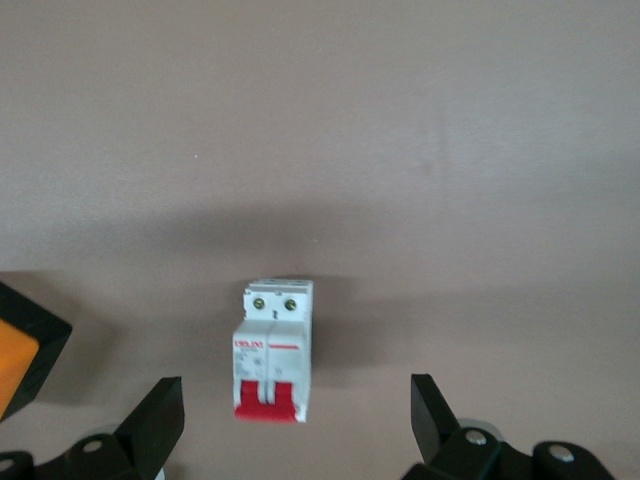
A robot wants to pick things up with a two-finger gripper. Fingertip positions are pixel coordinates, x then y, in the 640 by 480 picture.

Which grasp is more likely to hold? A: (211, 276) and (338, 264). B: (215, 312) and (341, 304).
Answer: B

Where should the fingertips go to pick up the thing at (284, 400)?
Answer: [[226, 349], [323, 353]]

